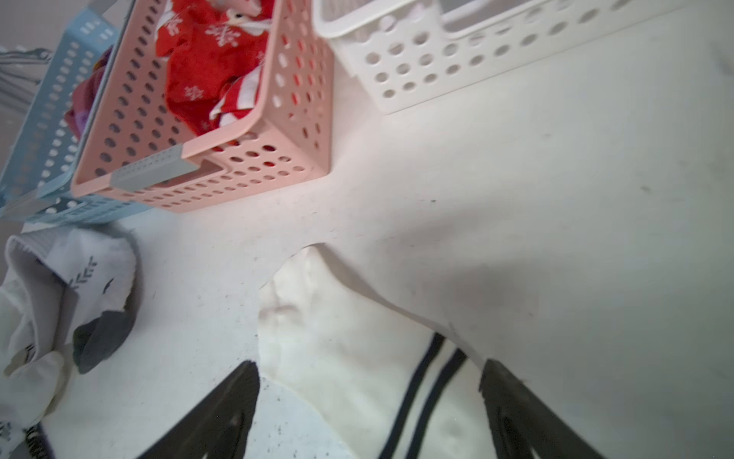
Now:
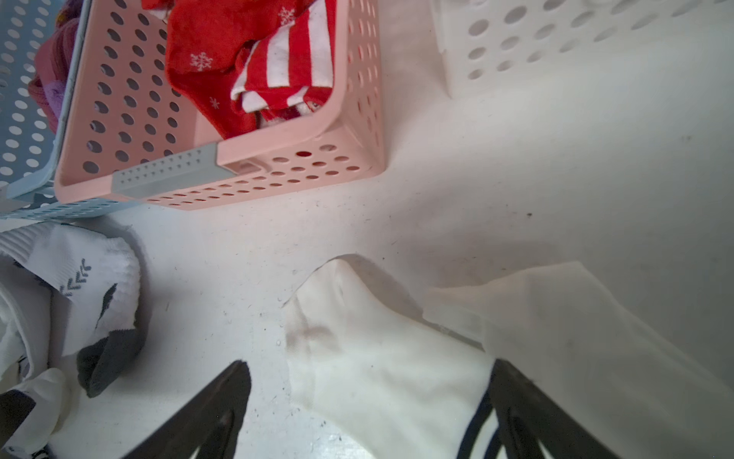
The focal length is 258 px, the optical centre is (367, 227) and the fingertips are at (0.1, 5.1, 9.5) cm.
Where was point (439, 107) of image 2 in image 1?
[373, 121]
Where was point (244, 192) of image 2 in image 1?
[219, 192]
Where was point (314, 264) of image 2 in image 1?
[273, 252]
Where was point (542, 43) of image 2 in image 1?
[430, 68]
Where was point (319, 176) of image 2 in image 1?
[274, 176]
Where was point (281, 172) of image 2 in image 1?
[241, 172]
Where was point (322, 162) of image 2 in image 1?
[270, 162]
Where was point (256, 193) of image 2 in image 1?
[229, 194]
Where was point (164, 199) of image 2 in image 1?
[157, 199]
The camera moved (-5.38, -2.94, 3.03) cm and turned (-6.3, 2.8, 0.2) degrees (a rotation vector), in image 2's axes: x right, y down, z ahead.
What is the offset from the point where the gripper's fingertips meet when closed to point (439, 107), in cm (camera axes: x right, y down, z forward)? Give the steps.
In image 1: (373, 121)
Lens distortion: small
With the camera's turn undone = (373, 121) rotated by (6.3, -2.8, -0.2) degrees = (360, 86)
Parallax in x = 360 - 439 = -79 px
Pixels from centre = 360 - 367 = -7 px
Depth = (focal length * move right - pixels from centre * move ahead) / parallax = (258 * (-5.38) - (-7) * 3.03) / (-79) = (-1388.04 - (-21.21)) / (-79) = -1366.83 / (-79) = 17.3 cm
Right of the camera: about 4.8 cm
Down from the camera: about -7.5 cm
Offset = (right, down, depth) - fingertips = (4.8, -7.5, 17.3) - (0.1, 5.1, 9.5) = (4.7, -12.6, 7.8) cm
If I closed now, would that point be between the fingertips? no
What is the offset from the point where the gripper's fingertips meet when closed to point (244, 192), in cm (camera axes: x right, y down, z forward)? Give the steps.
In image 1: (219, 192)
Lens distortion: small
With the camera's turn undone = (219, 192) rotated by (6.3, -2.8, -0.2) degrees = (198, 162)
Parallax in x = 198 - 244 = -46 px
Pixels from centre = 198 - 367 = -169 px
Depth = (focal length * move right - pixels from centre * move ahead) / parallax = (258 * (-5.38) - (-169) * 3.03) / (-46) = (-1388.04 - (-512.07)) / (-46) = -875.97 / (-46) = 19.0 cm
Right of the camera: about -9.2 cm
Down from the camera: about -2.4 cm
Offset = (right, down, depth) - fingertips = (-9.2, -2.4, 19.0) - (0.1, 5.1, 9.5) = (-9.3, -7.5, 9.5) cm
If I closed now, would that point be between the fingertips? no
